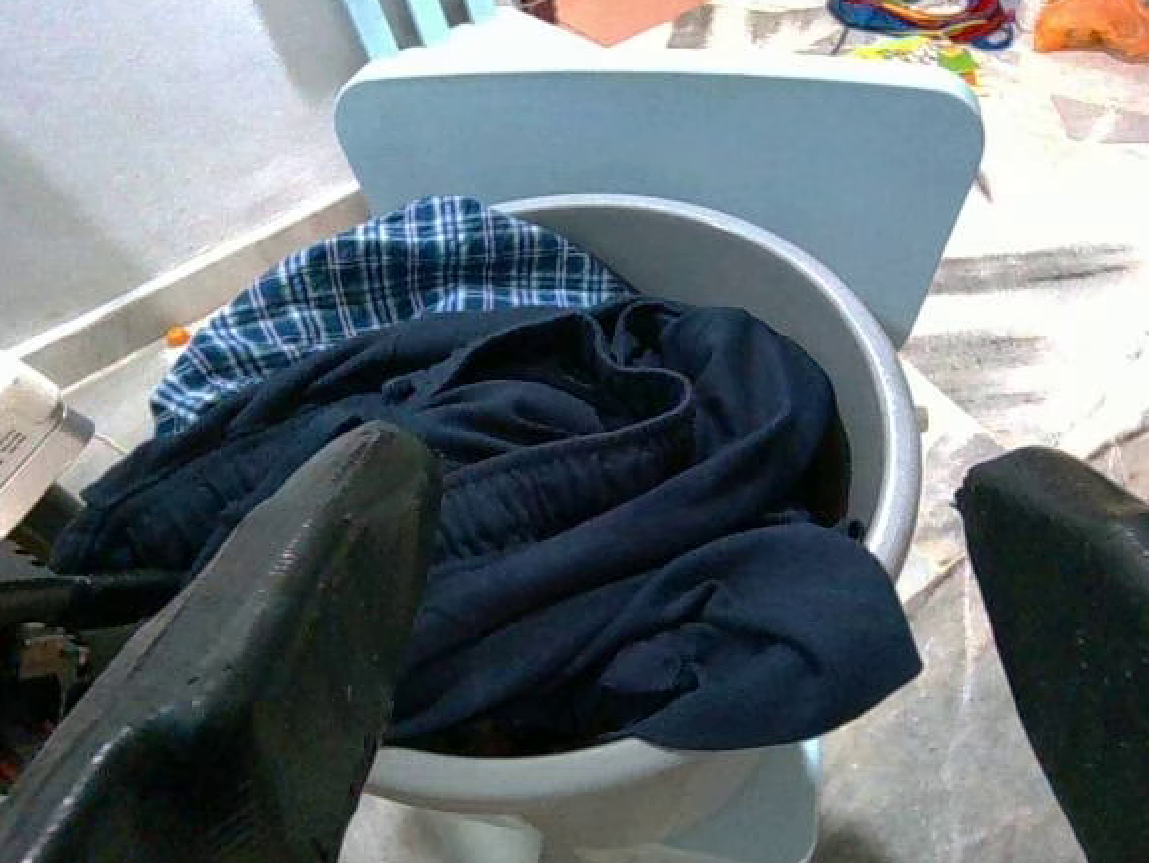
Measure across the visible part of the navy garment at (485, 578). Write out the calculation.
True size ≈ 20.5 cm
Endpoints: (480, 312), (489, 748)
Size in pixels = √((489 − 480)² + (748 − 312)²) = 436 px
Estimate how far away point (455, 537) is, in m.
0.31
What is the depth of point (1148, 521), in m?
0.07
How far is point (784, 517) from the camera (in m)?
0.36
